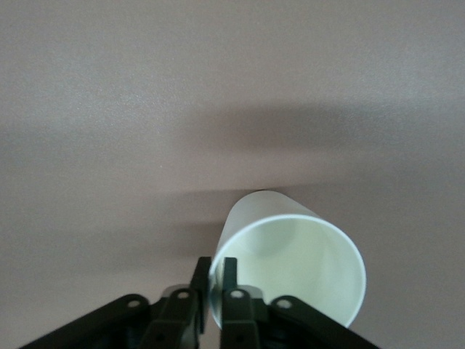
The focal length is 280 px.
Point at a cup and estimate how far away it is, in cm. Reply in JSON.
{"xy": [291, 252], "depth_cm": 20.5}
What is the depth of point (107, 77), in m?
0.189
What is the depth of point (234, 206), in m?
0.208
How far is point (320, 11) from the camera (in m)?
0.186
